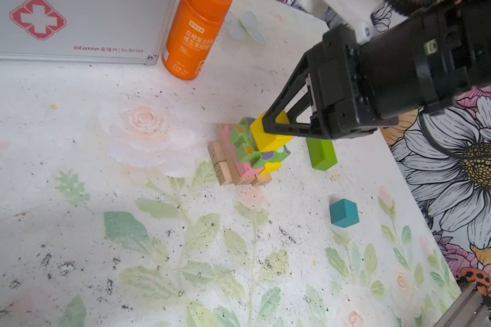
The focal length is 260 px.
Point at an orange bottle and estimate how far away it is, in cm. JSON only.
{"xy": [195, 31], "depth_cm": 30.3}
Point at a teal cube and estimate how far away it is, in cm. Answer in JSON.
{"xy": [343, 213], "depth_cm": 40.0}
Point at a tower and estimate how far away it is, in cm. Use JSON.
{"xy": [249, 156], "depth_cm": 29.2}
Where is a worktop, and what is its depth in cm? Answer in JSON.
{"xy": [159, 240], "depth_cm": 26.4}
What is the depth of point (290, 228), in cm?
36.4
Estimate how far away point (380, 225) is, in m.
0.485
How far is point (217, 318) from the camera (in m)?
0.266
